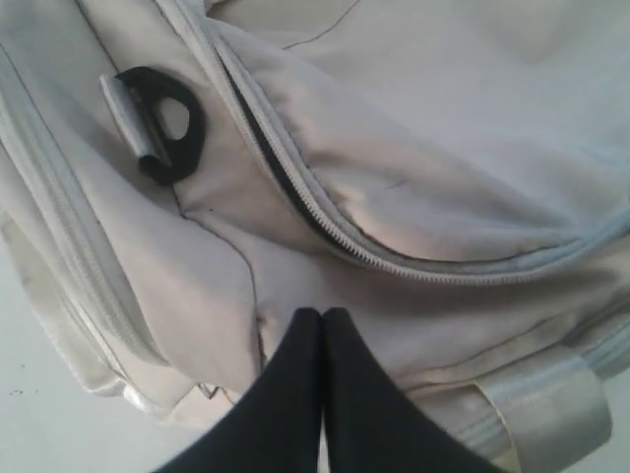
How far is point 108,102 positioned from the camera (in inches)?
7.54

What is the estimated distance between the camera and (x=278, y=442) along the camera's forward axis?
0.215ft

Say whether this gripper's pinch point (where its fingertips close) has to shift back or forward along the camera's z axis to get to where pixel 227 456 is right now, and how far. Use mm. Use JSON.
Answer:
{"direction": "back", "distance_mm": 57}

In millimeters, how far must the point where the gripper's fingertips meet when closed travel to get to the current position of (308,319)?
15

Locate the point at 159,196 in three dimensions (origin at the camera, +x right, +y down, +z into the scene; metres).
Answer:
(-0.058, -0.007, 0.183)

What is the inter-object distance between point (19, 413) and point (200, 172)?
231 millimetres

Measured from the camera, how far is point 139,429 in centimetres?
30.1

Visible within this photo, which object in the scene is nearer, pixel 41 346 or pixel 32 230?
pixel 32 230

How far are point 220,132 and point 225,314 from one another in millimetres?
82

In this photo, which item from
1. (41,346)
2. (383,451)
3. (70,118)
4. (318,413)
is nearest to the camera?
(383,451)

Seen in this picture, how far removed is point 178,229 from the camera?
0.16 m

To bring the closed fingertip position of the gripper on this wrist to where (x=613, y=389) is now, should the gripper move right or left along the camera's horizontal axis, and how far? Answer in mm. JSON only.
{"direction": "right", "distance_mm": 181}

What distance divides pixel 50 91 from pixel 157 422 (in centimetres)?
21.0

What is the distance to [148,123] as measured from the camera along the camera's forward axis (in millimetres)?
194

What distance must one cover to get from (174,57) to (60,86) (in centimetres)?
4.6

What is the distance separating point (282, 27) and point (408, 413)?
298mm

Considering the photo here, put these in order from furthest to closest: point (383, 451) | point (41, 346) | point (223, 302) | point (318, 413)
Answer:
1. point (41, 346)
2. point (223, 302)
3. point (318, 413)
4. point (383, 451)

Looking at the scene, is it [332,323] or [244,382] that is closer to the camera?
[332,323]

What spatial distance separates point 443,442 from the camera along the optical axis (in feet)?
0.21

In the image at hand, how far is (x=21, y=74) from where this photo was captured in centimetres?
18.4

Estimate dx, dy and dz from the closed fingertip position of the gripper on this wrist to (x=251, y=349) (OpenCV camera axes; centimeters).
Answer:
(-2.0, 0.9, 2.7)

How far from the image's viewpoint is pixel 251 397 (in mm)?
79

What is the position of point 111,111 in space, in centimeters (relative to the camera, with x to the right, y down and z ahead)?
(-7.9, -4.0, 19.1)

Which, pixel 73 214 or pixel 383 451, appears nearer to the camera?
pixel 383 451

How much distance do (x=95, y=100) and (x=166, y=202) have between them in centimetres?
5.3

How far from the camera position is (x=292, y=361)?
90 mm

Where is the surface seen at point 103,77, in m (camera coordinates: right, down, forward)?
(-0.084, -0.055, 0.195)
